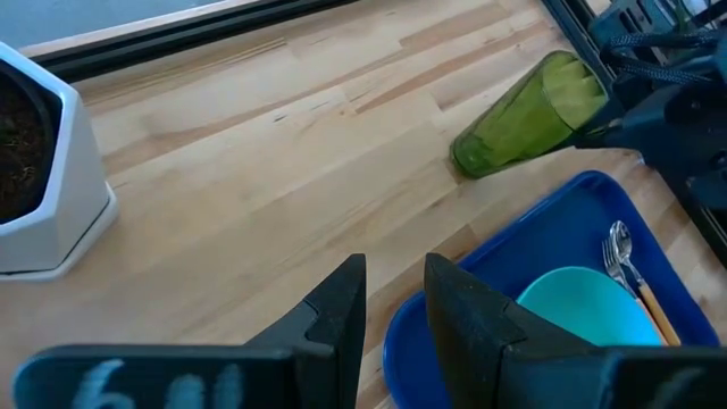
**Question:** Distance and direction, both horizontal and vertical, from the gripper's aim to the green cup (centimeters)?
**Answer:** 14.5 cm right, 2.0 cm up

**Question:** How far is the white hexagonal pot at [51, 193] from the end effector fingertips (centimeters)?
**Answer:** 20.0 cm

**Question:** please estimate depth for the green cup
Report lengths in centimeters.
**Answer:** 35.0 cm

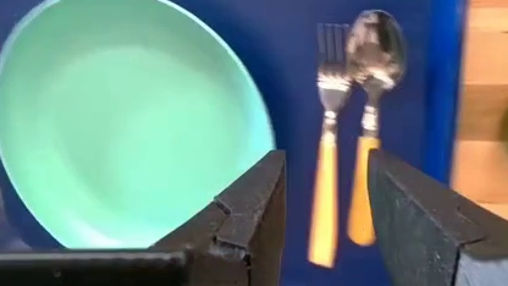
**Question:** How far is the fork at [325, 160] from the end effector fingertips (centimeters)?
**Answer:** 21.6 cm

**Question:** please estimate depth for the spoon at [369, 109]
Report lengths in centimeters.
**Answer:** 30.9 cm

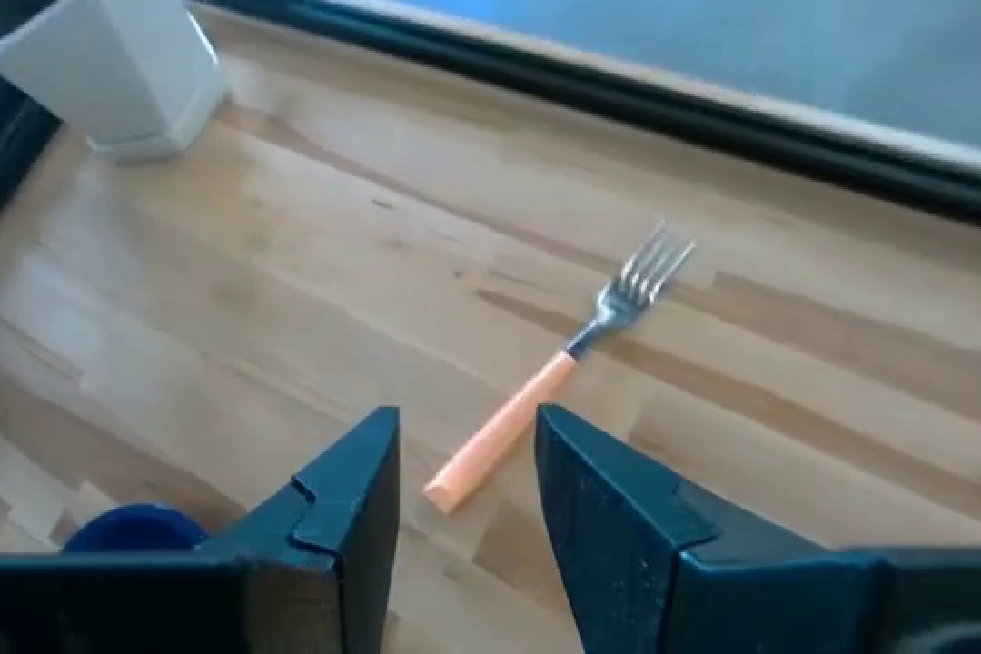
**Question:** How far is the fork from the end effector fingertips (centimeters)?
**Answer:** 23.3 cm

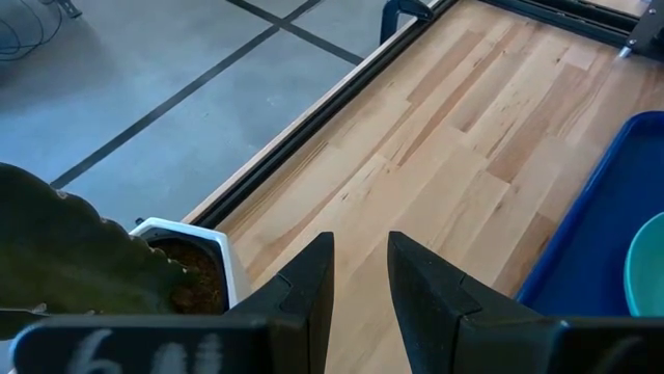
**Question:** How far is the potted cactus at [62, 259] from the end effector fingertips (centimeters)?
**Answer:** 15.4 cm

